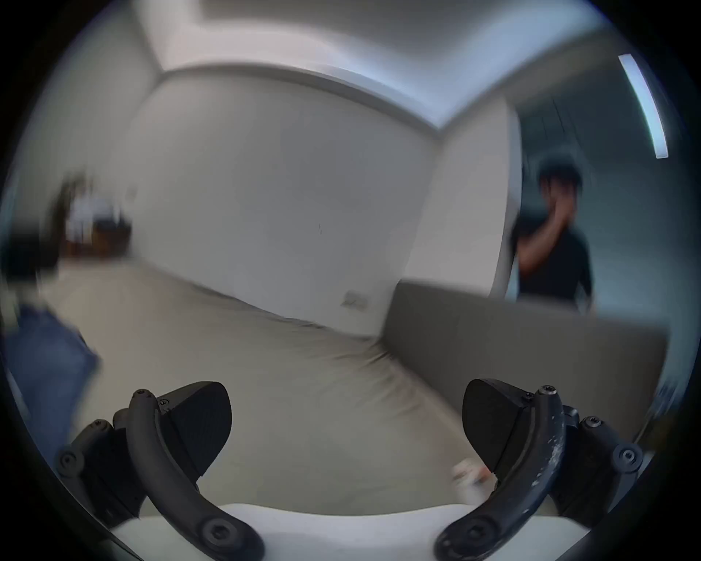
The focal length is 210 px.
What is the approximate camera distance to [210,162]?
114.5cm

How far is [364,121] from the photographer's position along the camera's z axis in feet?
4.40

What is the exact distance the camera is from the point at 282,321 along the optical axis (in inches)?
47.46

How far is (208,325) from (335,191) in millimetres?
1144

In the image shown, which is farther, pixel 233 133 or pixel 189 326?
pixel 233 133

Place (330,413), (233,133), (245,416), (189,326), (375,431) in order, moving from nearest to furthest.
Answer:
1. (245,416)
2. (375,431)
3. (330,413)
4. (189,326)
5. (233,133)

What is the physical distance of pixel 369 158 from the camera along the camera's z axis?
4.533ft

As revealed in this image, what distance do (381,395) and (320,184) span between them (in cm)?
131.4

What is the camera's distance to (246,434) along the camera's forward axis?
33.2 cm

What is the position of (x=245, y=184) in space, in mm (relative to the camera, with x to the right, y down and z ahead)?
(-732, -675, 1231)

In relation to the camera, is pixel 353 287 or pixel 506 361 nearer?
pixel 506 361

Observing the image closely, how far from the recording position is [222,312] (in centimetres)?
102.6

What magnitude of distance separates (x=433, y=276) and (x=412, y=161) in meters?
1.02

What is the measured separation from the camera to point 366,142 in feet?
4.47

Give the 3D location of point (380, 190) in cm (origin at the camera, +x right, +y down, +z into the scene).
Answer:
(22.3, -66.3, 142.1)

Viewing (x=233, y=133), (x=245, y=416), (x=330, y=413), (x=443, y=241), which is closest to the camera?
(x=245, y=416)

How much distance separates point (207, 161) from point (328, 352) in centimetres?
157.3

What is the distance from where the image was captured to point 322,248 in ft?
4.54

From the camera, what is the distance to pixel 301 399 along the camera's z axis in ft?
1.73

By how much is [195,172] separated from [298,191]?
85.4 cm

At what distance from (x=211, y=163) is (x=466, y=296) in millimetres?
1799

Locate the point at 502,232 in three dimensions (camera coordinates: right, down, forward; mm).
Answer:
(623, -200, 689)

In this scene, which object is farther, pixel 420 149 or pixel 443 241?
pixel 420 149
